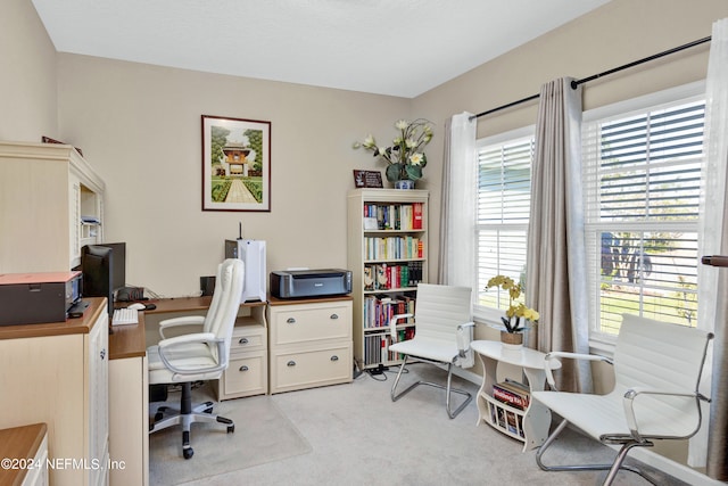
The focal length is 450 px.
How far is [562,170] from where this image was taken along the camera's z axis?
2.90 metres

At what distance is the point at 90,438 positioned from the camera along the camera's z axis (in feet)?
5.40

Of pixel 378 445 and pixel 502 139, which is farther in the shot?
pixel 502 139

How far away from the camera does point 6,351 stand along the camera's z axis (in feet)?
4.99

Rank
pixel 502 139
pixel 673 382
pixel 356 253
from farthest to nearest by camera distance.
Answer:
pixel 356 253, pixel 502 139, pixel 673 382

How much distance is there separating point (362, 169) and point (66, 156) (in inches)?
114

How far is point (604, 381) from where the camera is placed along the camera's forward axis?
2805 mm

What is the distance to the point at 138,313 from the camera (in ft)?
10.2

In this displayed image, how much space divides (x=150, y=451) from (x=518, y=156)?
325 cm

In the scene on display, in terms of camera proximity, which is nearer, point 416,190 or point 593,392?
point 593,392

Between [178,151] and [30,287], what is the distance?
7.98ft

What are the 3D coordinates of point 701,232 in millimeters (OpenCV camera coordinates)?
(1649, -50, 2221)

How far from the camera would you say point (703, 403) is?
2.21 meters

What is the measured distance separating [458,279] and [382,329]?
0.91 m

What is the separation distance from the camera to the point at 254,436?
2.94 metres

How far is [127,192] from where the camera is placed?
12.2 feet

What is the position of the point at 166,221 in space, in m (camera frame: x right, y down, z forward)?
(-1.67, -0.18, 3.84)

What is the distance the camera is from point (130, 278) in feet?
12.3

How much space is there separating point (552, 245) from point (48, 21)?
363 centimetres

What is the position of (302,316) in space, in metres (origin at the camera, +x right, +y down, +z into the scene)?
(-0.52, 0.62, 3.79)

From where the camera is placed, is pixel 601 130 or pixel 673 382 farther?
pixel 601 130

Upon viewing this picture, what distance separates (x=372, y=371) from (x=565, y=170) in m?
2.46

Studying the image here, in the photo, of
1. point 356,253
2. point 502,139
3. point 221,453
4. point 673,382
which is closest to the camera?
point 673,382
